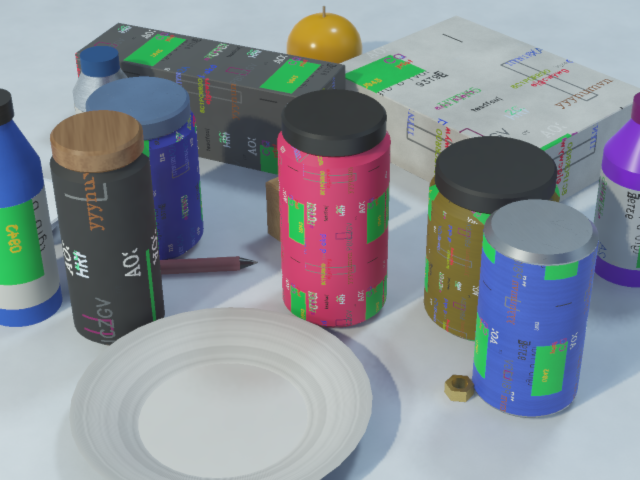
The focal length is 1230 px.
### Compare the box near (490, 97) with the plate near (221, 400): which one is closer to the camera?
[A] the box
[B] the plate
B

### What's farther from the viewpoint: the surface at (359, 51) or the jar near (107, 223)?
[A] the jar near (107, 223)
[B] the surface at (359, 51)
B

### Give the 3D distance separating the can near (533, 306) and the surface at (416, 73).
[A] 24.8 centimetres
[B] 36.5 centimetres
B

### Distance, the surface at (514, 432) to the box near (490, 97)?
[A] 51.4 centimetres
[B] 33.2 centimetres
B

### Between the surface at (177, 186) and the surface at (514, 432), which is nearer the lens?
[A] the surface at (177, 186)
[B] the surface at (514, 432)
B

